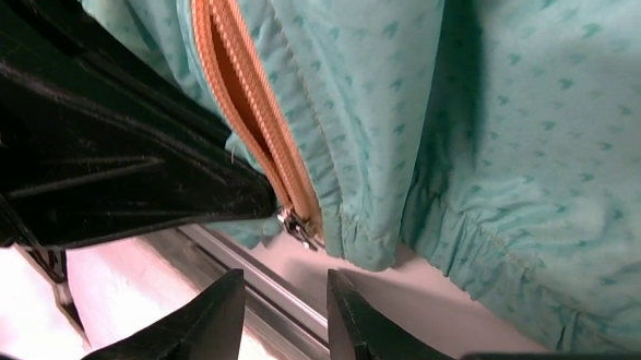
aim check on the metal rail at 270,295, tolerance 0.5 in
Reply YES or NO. NO
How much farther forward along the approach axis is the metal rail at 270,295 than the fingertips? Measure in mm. 8 mm
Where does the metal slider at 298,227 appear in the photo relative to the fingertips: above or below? above
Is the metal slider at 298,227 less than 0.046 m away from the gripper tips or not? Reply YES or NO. YES
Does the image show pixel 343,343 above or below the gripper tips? below
